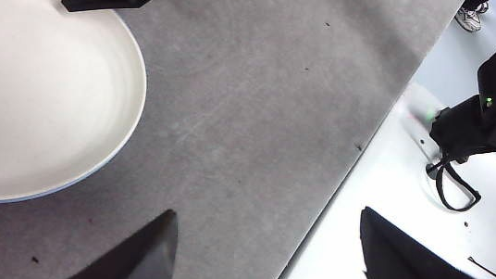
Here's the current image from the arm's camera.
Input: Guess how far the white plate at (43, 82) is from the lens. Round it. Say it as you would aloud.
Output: thirty-four centimetres
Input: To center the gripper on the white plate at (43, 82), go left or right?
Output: left
